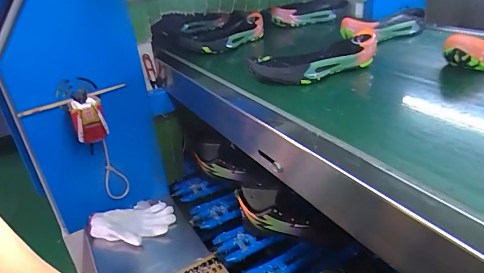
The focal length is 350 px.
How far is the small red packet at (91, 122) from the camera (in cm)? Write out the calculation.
Edges: (87, 97), (100, 141)
Actual span: about 10.4 cm
Apparent span = sqrt((100 - 87)^2 + (141 - 97)^2) = 46 px
Depth = focal length * actual span / apparent span = 350 * 10.4 / 46 = 79.1 cm
